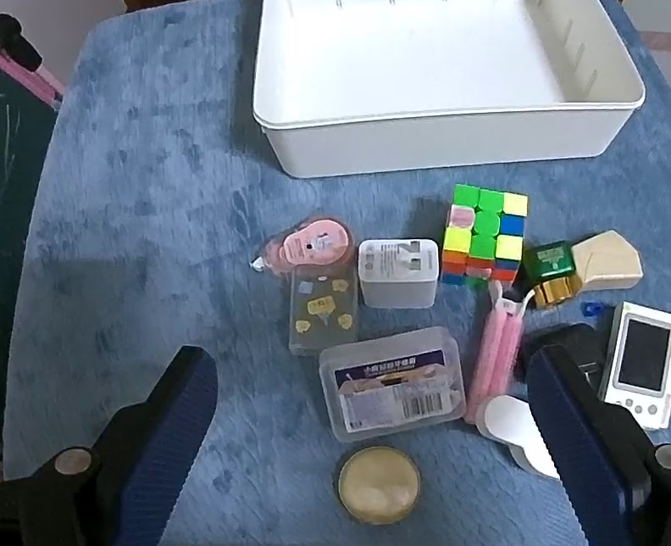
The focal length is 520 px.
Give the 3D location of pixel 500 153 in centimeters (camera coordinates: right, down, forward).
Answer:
(13.3, -9.6, 39.8)

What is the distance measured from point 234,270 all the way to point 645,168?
14.52 inches

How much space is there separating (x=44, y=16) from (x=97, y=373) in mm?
1054

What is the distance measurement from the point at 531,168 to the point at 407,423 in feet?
0.786

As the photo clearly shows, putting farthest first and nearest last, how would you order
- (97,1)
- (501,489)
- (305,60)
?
(97,1) → (305,60) → (501,489)

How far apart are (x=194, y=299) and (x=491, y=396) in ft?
0.755

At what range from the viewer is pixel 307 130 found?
1.173 feet

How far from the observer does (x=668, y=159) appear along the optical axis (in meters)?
0.404

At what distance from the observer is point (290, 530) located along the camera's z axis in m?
0.323

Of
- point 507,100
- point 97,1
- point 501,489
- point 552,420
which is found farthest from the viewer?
point 97,1

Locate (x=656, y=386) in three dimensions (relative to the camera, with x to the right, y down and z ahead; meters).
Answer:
(0.224, 0.086, 0.313)

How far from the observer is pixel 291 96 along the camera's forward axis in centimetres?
46.5

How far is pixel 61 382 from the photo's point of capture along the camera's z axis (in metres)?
0.377

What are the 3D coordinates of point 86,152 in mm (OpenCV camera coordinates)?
(-248, -113, 464)

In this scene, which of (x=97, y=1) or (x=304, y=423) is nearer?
(x=304, y=423)

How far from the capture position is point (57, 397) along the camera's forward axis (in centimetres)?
37.3

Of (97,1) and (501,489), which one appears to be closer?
(501,489)

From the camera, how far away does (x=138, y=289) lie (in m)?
0.402

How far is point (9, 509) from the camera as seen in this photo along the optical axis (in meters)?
0.071

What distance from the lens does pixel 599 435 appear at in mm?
80

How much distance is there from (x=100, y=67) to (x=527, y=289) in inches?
19.48

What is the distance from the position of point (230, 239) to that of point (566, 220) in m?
0.273

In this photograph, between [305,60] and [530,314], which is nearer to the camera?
[530,314]
